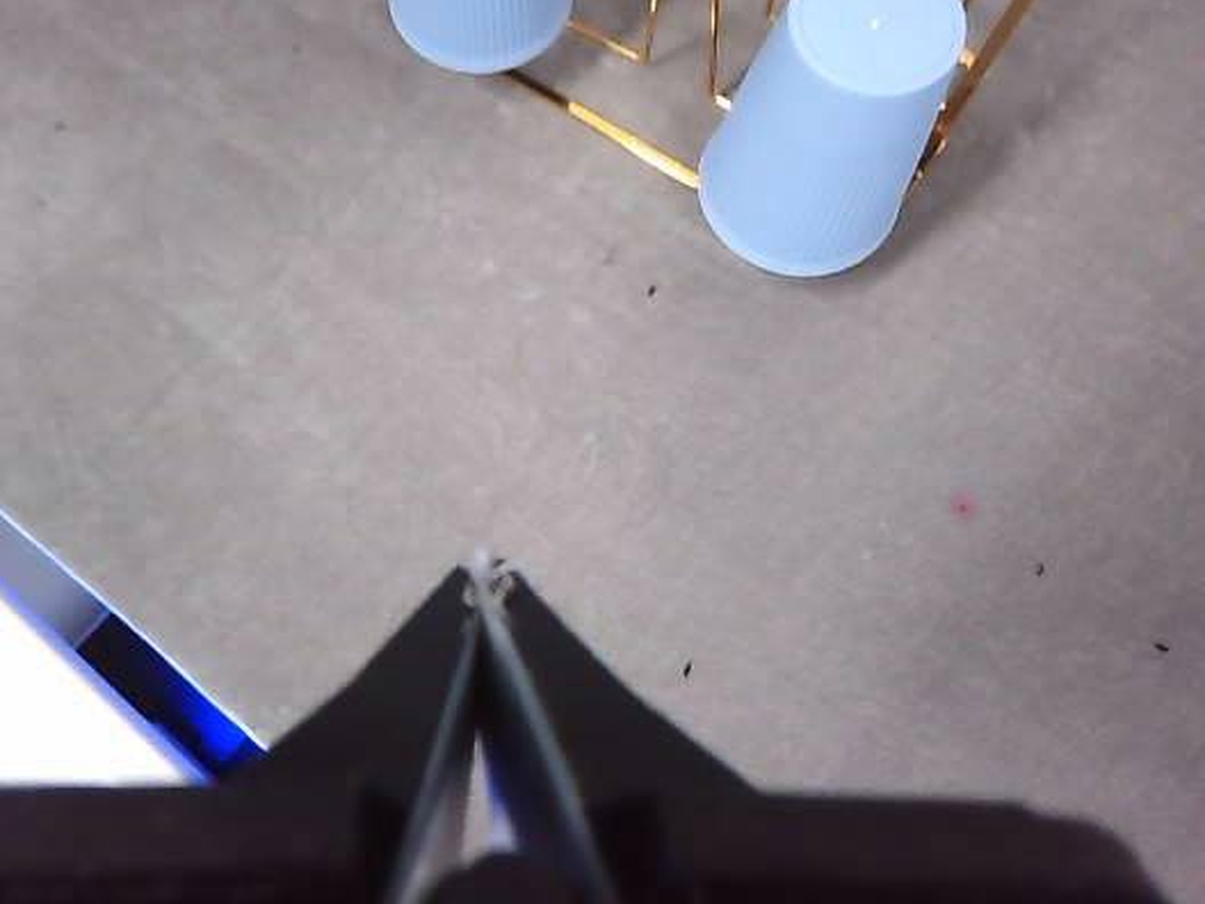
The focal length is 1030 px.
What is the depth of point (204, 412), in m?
0.46
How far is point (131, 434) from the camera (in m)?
0.46
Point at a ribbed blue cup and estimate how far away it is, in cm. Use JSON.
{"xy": [806, 167], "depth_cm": 36.1}
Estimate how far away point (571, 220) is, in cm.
47.8
